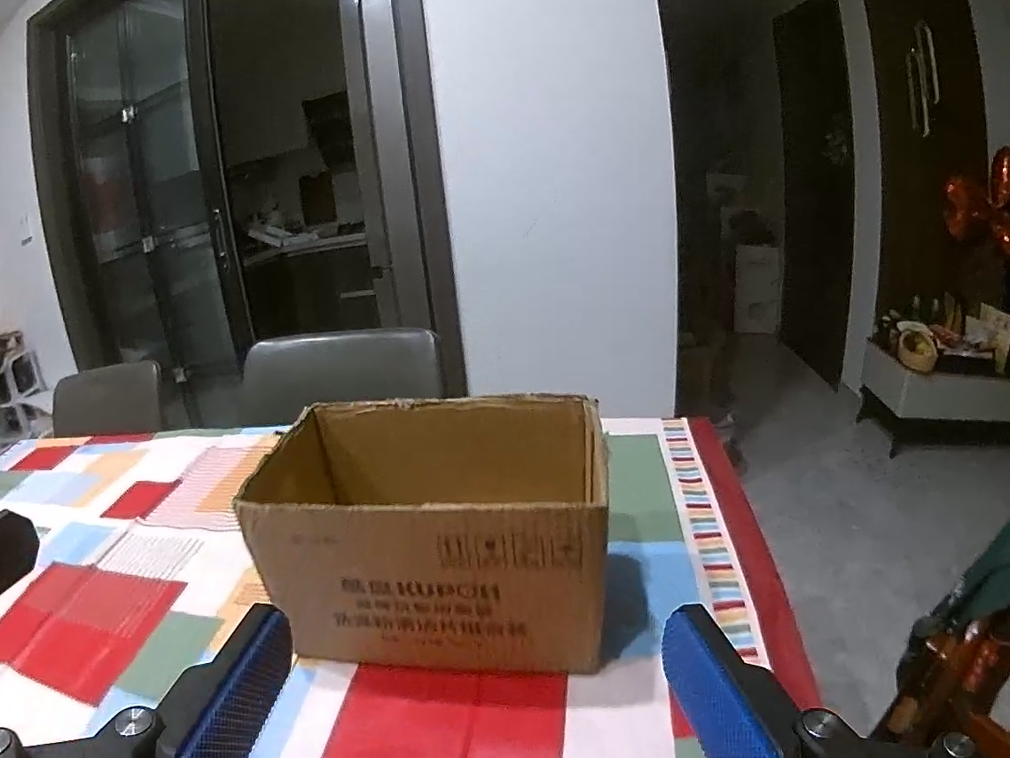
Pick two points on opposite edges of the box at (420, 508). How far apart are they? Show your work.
Physical size ≈ 20.2 cm
Edges: (416, 665), (423, 401)
Size in pixels = √((423 − 416)² + (665 − 401)²) = 264 px
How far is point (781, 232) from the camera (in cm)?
292.7
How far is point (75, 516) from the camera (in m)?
0.629
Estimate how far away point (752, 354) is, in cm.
290.9
